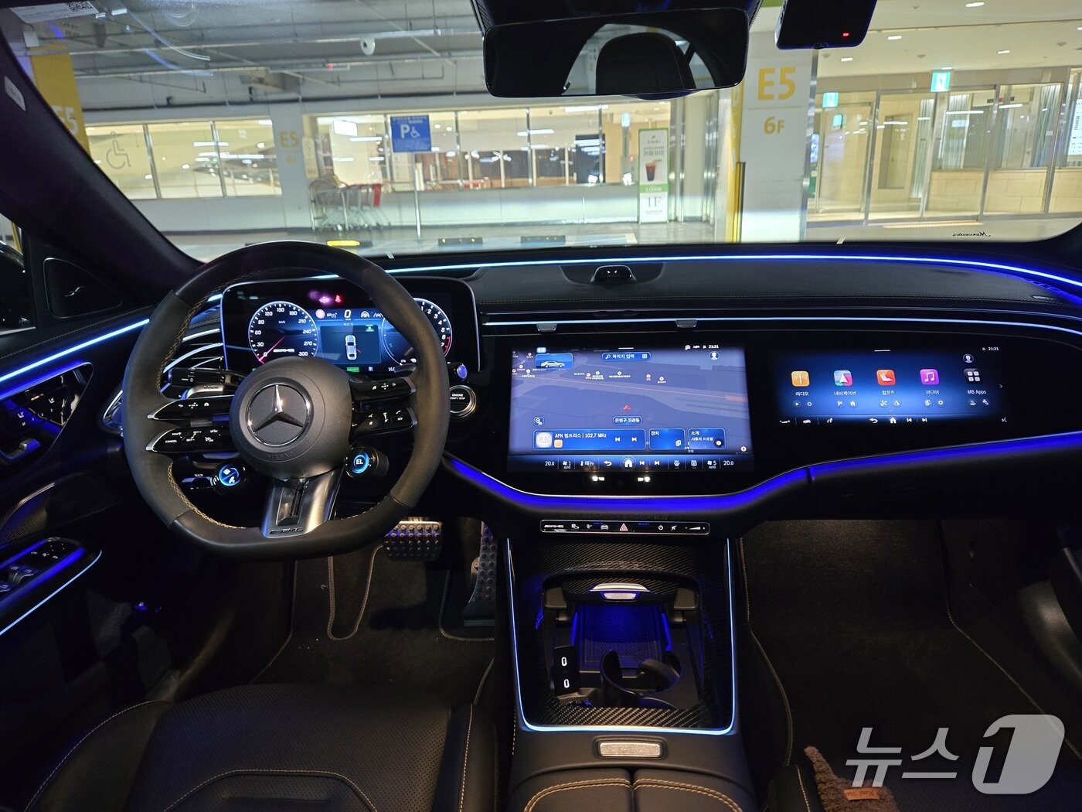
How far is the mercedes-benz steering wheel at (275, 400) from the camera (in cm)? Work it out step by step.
Edges: (123, 400), (450, 400)
True size ≈ 37.1 cm
Size in the image = 450 - 123 = 327 px
Focal length ≈ 720 px
Depth = focal length · true size / size in the image = 720 · 37.1 / 327 = 81.7 cm
